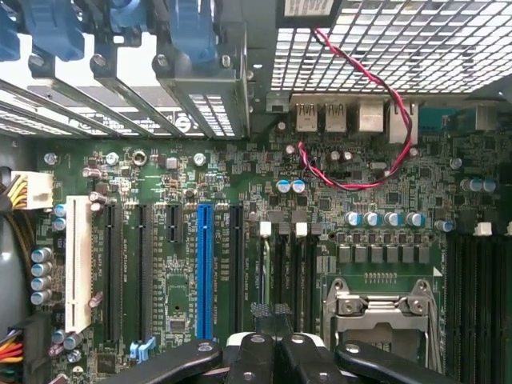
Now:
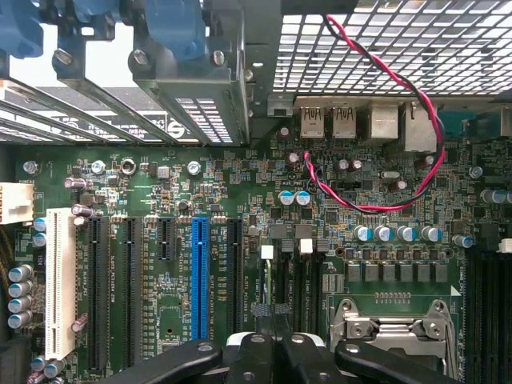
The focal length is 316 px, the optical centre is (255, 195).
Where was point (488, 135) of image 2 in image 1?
[465, 129]
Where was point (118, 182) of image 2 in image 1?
[130, 173]
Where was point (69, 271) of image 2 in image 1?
[86, 253]
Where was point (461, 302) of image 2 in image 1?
[442, 281]
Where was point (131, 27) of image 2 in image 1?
[154, 36]
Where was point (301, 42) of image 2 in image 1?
[294, 47]
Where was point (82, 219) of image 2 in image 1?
[98, 205]
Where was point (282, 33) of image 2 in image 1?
[278, 40]
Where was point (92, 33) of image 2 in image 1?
[122, 41]
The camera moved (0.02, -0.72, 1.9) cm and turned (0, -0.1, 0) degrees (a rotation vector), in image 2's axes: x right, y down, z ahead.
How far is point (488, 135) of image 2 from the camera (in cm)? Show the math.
Same point in image 1: (465, 129)
Lens distortion: small
Without the rotation = (465, 129) rotated by (0, 0.1, 0) degrees = (466, 129)
Parallax in x = 466 − 488 = -22 px
Pixels from centre = 466 − 255 = 211 px
Depth = (focal length × move right − pixels from centre × move ahead) ÷ parallax = (316 × 0.02 − 211 × 1.9) ÷ (-22) = (6.32 − 400.9) ÷ (-22) = -394.58 ÷ (-22) = 17.9 cm
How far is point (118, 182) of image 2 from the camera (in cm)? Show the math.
Same point in image 1: (130, 173)
Lens distortion: small
Without the rotation = (130, 173) rotated by (0, 0.1, 0) degrees = (131, 173)
Parallax in x = 131 − 118 = 13 px
Pixels from centre = 131 − 255 = -124 px
Depth = (focal length × move right − pixels from centre × move ahead) ÷ parallax = (316 × 0.02 − (-124) × 1.9) ÷ 13 = (6.32 − (-235.6)) ÷ 13 = 241.92 ÷ 13 = 18.6 cm
